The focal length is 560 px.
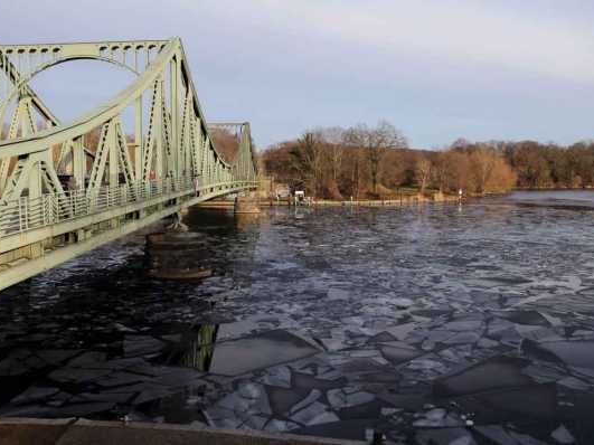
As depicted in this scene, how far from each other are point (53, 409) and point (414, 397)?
5.99 m

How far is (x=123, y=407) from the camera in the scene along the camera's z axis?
905 cm

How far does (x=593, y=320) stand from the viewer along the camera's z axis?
14901 mm

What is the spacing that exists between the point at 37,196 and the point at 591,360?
11.9 m

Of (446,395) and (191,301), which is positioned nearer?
(446,395)

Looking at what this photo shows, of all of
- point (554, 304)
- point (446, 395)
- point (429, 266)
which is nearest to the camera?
point (446, 395)

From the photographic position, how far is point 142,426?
6800mm

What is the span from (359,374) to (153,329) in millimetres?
5853

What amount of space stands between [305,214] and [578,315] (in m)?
45.5

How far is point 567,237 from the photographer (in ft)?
116

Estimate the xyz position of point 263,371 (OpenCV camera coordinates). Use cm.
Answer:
(-66, 290, 1088)

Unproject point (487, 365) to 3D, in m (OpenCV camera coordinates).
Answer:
(3.78, 2.84, 11.35)

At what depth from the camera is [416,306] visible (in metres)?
16.5

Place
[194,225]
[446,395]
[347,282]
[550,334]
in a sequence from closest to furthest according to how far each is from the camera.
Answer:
1. [446,395]
2. [550,334]
3. [347,282]
4. [194,225]

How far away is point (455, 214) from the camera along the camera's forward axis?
59150 millimetres

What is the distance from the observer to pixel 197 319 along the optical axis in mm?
15127

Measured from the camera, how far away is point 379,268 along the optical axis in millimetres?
23429

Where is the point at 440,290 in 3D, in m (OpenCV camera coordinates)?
(4.78, 2.26, 18.99)

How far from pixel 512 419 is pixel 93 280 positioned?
53.9ft

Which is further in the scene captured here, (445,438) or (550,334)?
(550,334)

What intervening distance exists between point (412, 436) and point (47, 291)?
14.5 meters

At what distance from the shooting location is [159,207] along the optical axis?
21624 mm

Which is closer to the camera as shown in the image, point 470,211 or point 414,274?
point 414,274
